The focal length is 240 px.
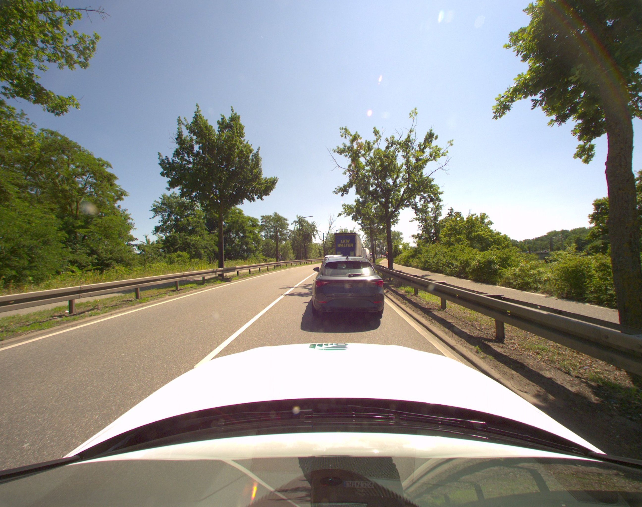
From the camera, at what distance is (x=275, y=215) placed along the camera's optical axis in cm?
6387

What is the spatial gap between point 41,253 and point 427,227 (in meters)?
26.8

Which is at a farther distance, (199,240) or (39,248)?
(199,240)

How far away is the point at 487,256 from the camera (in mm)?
9988

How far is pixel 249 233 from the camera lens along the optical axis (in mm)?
44647

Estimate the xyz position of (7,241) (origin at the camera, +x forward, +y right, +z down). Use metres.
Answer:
(11.37, -15.06, -0.49)

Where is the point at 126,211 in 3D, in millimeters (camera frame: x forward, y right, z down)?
(27073, -22390, -4578)

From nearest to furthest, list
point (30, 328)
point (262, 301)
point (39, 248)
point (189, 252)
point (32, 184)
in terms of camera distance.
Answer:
point (30, 328) → point (262, 301) → point (39, 248) → point (32, 184) → point (189, 252)

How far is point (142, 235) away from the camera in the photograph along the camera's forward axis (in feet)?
131

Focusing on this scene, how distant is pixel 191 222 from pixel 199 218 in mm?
2385

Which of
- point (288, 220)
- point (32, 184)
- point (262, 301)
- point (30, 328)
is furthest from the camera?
point (288, 220)

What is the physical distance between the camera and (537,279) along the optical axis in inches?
308

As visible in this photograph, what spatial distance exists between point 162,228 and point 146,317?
31.8 meters

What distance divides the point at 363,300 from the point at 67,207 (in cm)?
2772

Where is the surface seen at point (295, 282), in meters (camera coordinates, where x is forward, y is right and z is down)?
(12.77, -1.58, 1.62)

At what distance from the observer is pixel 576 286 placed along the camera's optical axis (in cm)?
632

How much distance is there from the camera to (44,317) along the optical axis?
5677 millimetres

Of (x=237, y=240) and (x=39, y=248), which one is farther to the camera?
(x=237, y=240)

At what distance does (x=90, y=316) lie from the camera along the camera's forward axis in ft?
19.1

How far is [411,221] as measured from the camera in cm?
2429

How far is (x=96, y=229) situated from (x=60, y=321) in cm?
1953

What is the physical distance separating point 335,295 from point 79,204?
2606 cm
